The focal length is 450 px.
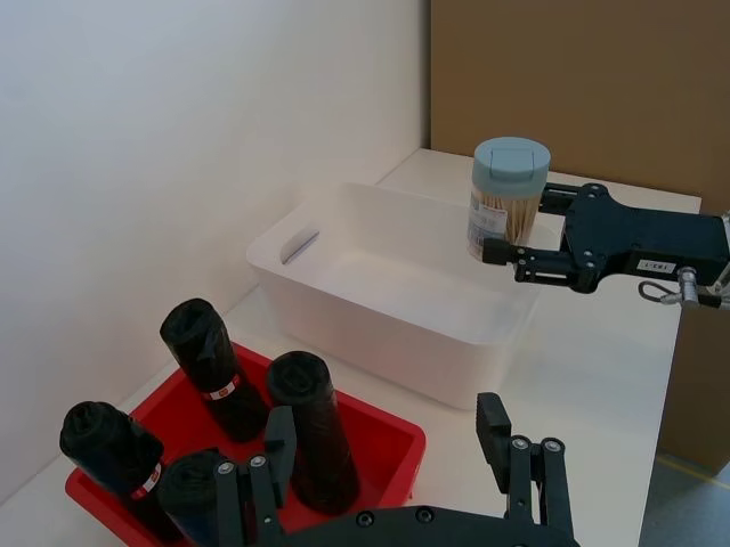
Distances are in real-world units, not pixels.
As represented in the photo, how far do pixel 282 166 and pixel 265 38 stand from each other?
158mm

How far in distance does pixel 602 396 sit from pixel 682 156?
0.462 meters

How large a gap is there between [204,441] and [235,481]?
1.097 feet

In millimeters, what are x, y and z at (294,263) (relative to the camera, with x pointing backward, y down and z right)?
(-576, -4, -93)

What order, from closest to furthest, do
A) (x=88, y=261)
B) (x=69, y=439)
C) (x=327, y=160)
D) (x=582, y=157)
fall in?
1. (x=69, y=439)
2. (x=88, y=261)
3. (x=327, y=160)
4. (x=582, y=157)

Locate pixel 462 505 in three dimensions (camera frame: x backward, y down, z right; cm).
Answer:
(-38.0, 20.3, 8.1)

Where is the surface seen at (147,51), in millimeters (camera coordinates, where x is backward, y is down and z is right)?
(-413, -200, -204)

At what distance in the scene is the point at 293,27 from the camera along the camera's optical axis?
21.88 inches

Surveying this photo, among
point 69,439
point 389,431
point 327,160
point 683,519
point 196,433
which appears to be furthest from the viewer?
point 683,519

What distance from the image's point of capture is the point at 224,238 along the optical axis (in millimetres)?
555

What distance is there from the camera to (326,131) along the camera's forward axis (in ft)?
2.197

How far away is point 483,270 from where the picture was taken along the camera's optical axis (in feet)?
1.827

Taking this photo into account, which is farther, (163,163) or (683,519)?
(683,519)

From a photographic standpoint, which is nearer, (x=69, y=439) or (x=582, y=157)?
(x=69, y=439)

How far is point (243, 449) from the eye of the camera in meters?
0.428

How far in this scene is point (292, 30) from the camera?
1.827ft

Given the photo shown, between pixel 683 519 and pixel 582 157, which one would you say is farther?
pixel 683 519

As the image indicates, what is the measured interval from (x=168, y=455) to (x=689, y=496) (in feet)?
3.612

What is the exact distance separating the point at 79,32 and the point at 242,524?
1.322ft

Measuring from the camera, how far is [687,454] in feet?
3.234

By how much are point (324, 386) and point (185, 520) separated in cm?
10.5

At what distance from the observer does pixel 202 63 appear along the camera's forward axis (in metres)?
0.464

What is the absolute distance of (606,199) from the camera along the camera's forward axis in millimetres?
318
